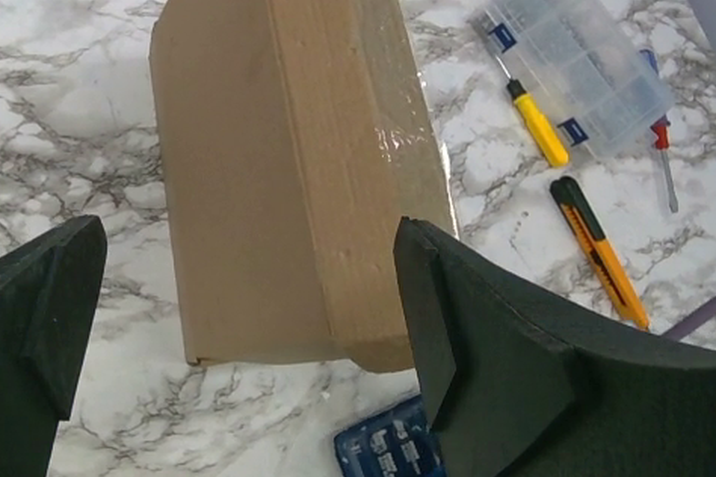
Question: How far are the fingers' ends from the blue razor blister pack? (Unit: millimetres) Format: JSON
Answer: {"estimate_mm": 389}

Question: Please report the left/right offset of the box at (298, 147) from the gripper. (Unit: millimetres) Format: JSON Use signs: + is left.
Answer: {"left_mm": -17}

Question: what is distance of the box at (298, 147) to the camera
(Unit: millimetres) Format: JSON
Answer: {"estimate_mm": 267}

